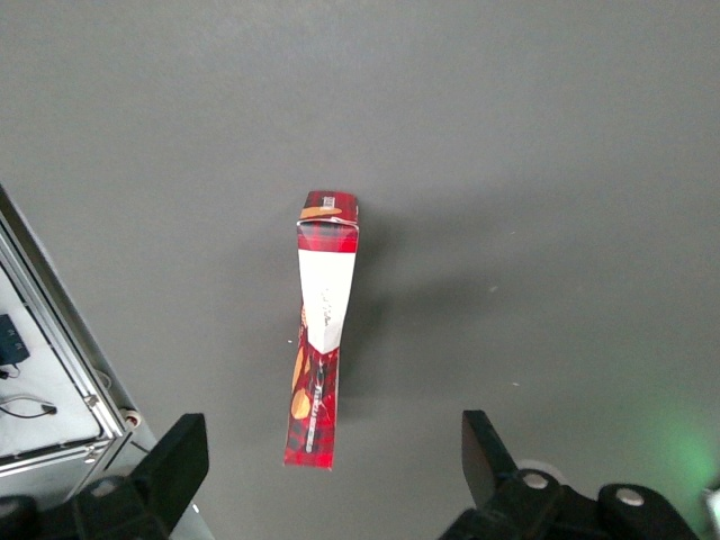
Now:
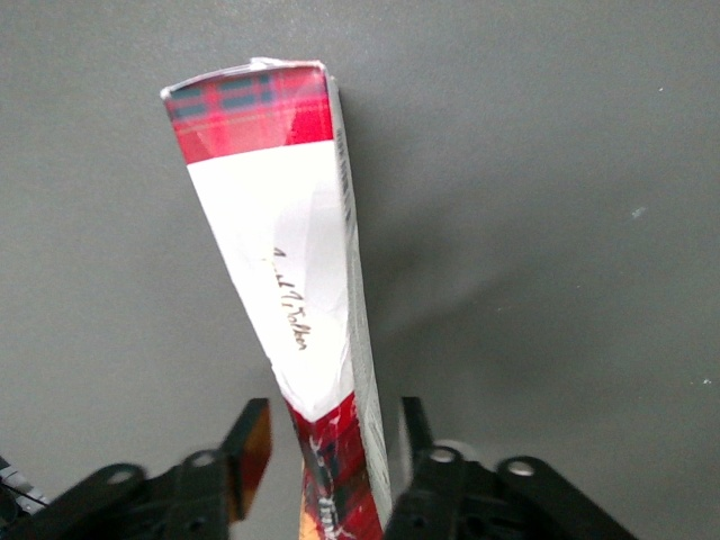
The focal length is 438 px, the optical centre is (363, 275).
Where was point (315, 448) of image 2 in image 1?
[320, 364]
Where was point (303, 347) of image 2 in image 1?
[326, 324]
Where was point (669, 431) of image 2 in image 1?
[494, 408]
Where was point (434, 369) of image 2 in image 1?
[373, 349]
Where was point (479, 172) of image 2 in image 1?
[417, 252]
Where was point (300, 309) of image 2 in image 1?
[329, 310]
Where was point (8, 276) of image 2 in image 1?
[146, 250]
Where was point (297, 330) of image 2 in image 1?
[326, 318]
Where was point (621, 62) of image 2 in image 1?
[495, 215]
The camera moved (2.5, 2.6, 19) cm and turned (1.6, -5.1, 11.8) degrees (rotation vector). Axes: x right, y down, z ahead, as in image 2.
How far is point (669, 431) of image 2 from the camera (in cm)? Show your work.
In image 1: (494, 408)
Lens distortion: small
With the camera's turn undone = (494, 408) rotated by (-1.6, 5.1, -11.8) degrees = (566, 391)
Disparity in x = 566 - 669 = -103 px
Pixels from centre = 566 - 363 = 203 px
Depth = (focal length * move right - pixels from centre * move ahead) / disparity = (438 * 2.5 - 203 * 19) / (-103) = (1095 - 3857) / (-103) = -2762 / (-103) = 26.8 cm
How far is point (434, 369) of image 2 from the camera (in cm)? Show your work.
In image 1: (373, 349)
Lens distortion: small
With the camera's turn undone = (373, 349) rotated by (-1.6, 5.1, -11.8) degrees = (428, 354)
Disparity in y = 354 - 369 = -15 px
Pixels from centre = 354 - 275 = 79 px
Depth = (focal length * move down - pixels from centre * move ahead) / disparity = (438 * 2.6 - 79 * 19) / (-15) = (1138.8 - 1501) / (-15) = -362.2 / (-15) = 24.1 cm
